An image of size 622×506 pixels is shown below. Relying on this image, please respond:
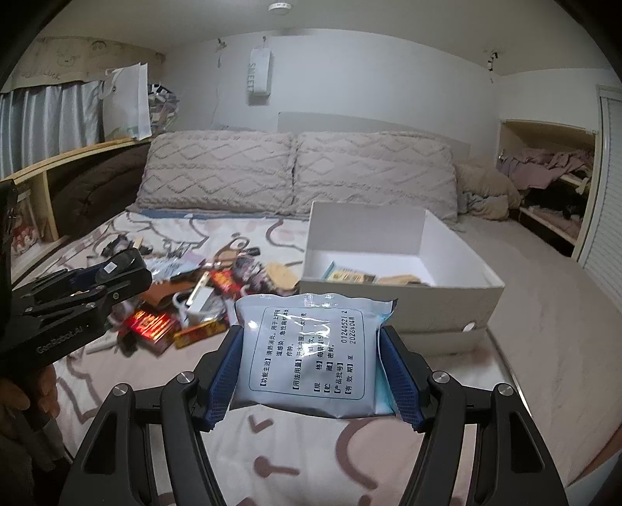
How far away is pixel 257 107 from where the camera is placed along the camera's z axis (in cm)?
116.8

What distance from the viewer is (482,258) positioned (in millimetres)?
587

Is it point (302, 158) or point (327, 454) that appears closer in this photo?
point (327, 454)

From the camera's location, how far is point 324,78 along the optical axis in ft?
3.50

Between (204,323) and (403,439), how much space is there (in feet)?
0.93

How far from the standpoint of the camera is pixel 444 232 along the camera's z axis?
15.90 inches

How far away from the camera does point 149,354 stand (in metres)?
0.25

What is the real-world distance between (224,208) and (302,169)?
0.33 metres

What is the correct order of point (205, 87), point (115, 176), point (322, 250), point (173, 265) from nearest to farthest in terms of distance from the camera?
point (173, 265), point (322, 250), point (115, 176), point (205, 87)

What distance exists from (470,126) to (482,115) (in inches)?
5.34

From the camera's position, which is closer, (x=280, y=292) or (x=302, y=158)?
(x=280, y=292)

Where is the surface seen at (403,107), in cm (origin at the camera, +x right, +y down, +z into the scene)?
(51.4, -83.0, 110.5)

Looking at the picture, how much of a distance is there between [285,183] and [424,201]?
1.712 feet

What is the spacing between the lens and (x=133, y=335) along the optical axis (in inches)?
9.98

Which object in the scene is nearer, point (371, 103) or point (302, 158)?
point (302, 158)

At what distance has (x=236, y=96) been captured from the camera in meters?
1.14

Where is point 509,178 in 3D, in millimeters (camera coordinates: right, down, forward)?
(1160, -465, 1007)

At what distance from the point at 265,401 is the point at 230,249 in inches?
16.39

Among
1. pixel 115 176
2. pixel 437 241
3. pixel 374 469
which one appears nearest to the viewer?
pixel 374 469

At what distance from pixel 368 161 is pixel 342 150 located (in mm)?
109

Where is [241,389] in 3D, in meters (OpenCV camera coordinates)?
(-0.030, 0.058, 0.088)

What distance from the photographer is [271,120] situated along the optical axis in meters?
1.20

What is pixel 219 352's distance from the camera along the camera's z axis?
8.6cm
